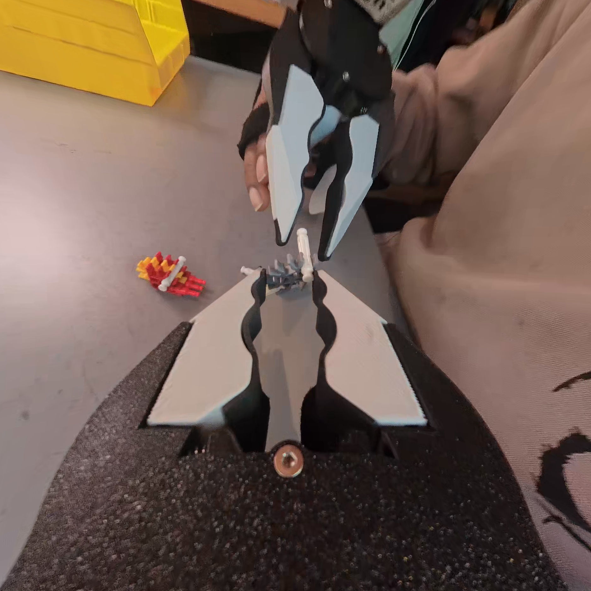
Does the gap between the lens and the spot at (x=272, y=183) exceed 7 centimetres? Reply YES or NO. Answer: YES
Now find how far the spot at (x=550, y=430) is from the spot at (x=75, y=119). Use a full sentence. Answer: The straight-line distance between the spot at (x=75, y=119) and the spot at (x=550, y=430) is 52.2 centimetres.
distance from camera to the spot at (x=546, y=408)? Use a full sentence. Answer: The z-distance from the camera to the spot at (x=546, y=408) is 14.0 centimetres.
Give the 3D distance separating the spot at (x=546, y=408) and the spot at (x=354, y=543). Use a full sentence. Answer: The straight-line distance between the spot at (x=546, y=408) and the spot at (x=354, y=543) is 16.2 centimetres.
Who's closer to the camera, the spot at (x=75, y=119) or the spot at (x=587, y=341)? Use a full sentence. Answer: From the camera's viewpoint, the closer of the spot at (x=75, y=119) and the spot at (x=587, y=341) is the spot at (x=587, y=341).
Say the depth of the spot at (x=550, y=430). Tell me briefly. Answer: The depth of the spot at (x=550, y=430) is 13.7 centimetres.
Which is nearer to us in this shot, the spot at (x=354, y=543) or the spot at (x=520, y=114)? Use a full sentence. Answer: Comparing how far the spot at (x=354, y=543) and the spot at (x=520, y=114) are from the camera, the nearer is the spot at (x=354, y=543).
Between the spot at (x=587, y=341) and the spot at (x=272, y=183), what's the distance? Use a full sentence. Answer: The distance of the spot at (x=587, y=341) from the spot at (x=272, y=183) is about 18.7 centimetres.
